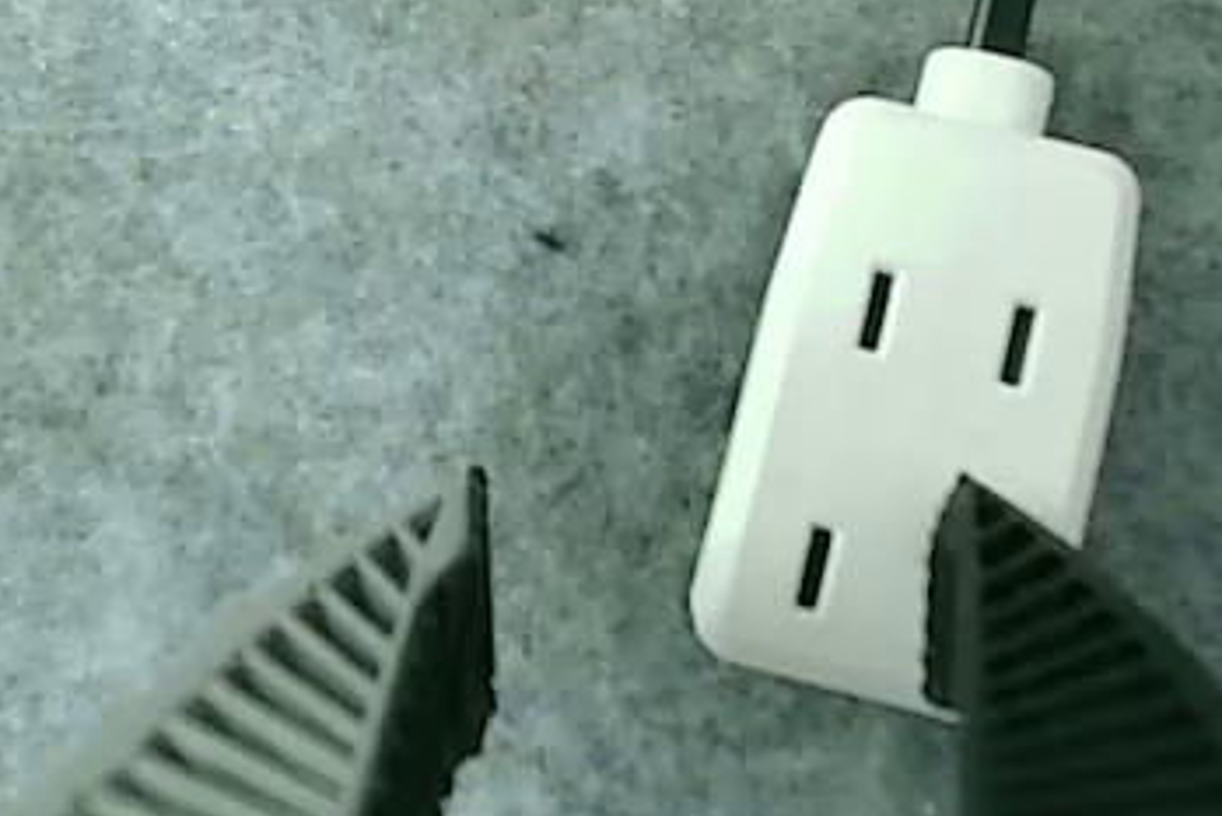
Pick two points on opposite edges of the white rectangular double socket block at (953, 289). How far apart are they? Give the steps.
Physical size ~ 5.5 cm
Opposite edges: (854, 695), (1011, 56)
Size in pixels = sqrt((1011 - 854)**2 + (695 - 56)**2) = 658 px
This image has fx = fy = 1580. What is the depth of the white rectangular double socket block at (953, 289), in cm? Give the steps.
Distance from the camera = focal length * physical size / size in pixels = 1580 * 5.5 / 658 = 13.2 cm
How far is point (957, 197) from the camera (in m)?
0.130
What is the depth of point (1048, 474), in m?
0.128
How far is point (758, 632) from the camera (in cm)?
13.1
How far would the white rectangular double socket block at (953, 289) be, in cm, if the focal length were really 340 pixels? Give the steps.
Distance from the camera = focal length * physical size / size in pixels = 340 * 5.5 / 658 = 2.8 cm
